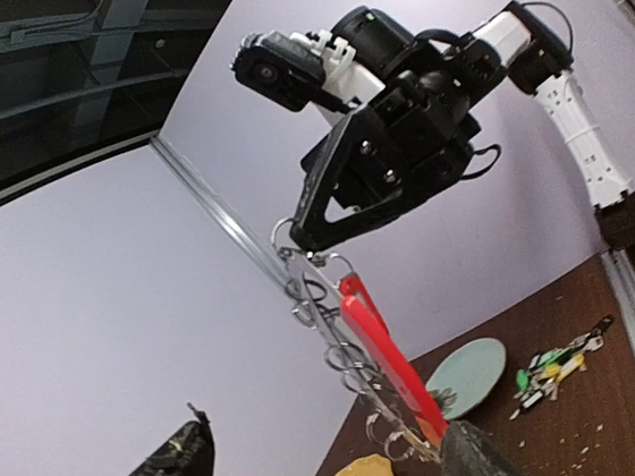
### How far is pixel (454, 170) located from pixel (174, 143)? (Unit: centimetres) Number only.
99.6

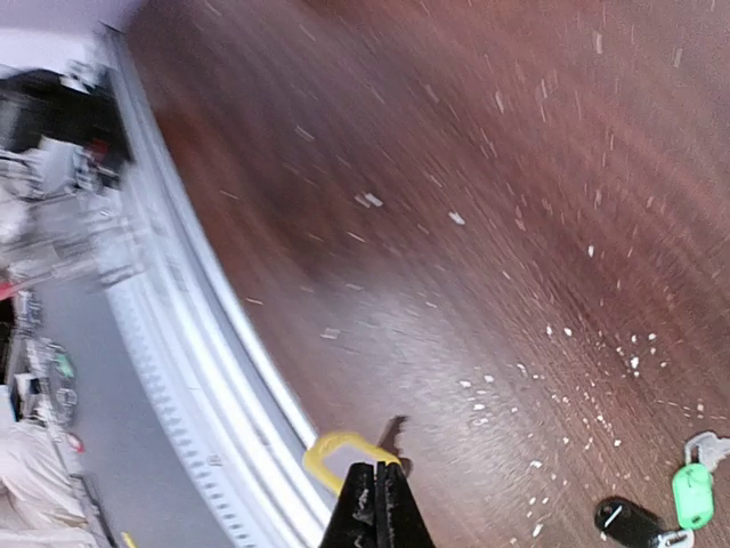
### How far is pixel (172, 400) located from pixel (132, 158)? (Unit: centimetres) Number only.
24.4

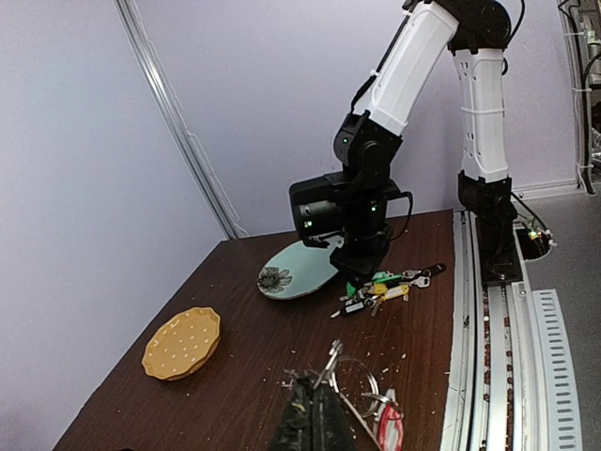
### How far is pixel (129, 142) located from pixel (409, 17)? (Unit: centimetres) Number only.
74.0

